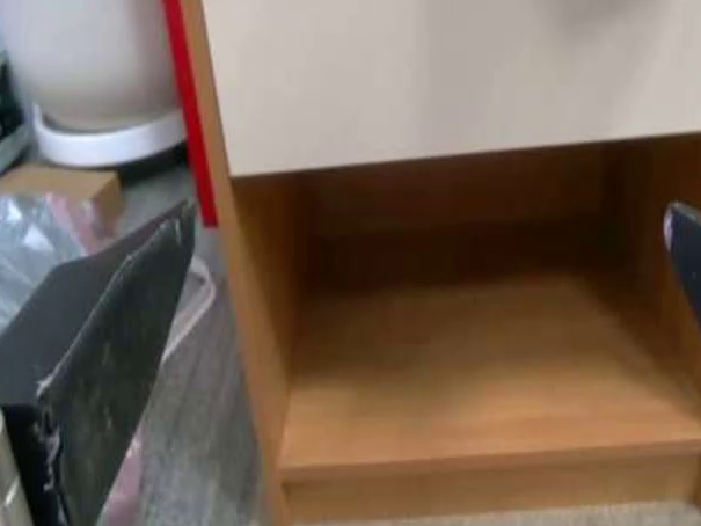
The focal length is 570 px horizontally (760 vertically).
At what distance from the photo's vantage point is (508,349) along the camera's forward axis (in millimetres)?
564

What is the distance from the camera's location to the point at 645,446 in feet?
1.539

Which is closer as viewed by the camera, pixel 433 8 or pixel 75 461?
pixel 75 461

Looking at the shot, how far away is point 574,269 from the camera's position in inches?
25.13

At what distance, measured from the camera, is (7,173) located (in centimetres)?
114.0

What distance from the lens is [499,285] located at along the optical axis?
63.4cm

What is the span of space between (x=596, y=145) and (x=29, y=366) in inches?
27.93

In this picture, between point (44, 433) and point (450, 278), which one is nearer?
point (44, 433)

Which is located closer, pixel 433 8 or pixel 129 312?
pixel 129 312

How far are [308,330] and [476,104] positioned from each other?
1.051 ft

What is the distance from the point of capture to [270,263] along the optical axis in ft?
1.601

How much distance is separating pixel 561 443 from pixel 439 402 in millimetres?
108

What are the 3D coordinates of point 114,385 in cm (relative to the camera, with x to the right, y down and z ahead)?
(-3.8, 1.4, 9.3)

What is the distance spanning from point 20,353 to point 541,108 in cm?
32.2

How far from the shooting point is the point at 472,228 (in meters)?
0.716

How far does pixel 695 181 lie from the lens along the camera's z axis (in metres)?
0.467

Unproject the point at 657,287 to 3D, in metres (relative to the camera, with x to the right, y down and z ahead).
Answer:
(0.308, 0.019, 0.556)

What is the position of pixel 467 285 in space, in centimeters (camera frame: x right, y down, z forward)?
(13.3, 1.8, 64.0)

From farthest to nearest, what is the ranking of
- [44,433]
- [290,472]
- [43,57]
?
[43,57], [290,472], [44,433]

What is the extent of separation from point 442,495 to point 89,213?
1.680 feet

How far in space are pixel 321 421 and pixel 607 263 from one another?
35.6 centimetres

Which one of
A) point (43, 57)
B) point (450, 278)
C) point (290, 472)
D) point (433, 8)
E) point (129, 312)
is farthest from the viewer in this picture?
point (43, 57)

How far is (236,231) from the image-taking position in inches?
15.58
